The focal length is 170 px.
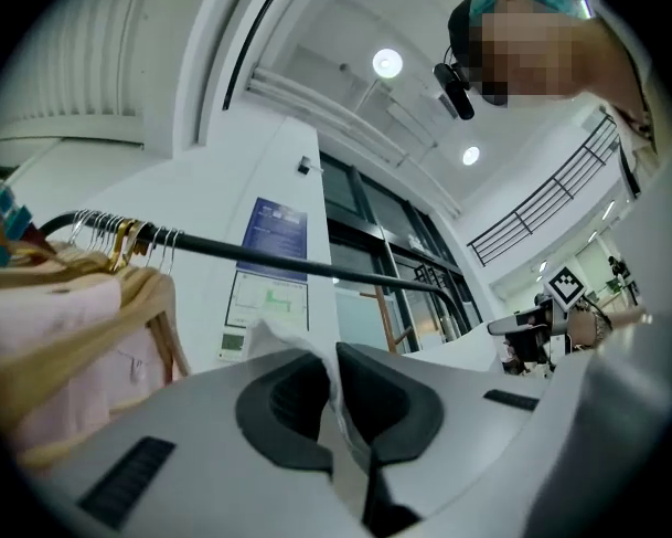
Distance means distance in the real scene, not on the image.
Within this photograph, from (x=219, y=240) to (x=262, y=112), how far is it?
2.342 meters

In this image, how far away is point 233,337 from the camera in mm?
459

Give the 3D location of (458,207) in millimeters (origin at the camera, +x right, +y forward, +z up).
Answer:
(3868, 4407, 1908)

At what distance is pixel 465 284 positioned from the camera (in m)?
3.227

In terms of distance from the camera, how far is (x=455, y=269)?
3091 mm

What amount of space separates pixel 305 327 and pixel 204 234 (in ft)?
1.805

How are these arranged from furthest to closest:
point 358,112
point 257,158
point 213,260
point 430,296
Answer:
point 358,112
point 430,296
point 257,158
point 213,260

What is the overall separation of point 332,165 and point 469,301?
399.1cm

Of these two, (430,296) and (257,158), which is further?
(430,296)

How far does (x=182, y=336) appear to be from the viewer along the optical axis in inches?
14.70

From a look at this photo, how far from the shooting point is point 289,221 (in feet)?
2.777

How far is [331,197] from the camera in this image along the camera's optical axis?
2.192 meters

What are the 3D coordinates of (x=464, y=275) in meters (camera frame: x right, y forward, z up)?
(2.905, 3.288, -0.173)

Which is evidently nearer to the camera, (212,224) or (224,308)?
(224,308)

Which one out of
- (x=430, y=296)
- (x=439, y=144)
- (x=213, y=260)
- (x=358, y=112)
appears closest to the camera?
(x=213, y=260)

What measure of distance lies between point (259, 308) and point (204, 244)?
15.90 inches

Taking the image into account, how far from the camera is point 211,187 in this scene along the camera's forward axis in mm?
685

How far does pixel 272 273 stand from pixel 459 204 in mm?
6146

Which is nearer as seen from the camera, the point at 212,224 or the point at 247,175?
the point at 212,224

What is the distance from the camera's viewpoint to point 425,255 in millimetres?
2365

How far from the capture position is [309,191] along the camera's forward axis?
1.107 meters

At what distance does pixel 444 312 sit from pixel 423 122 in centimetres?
382.5

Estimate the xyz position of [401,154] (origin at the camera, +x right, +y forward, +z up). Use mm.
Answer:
(1404, 2999, 2433)
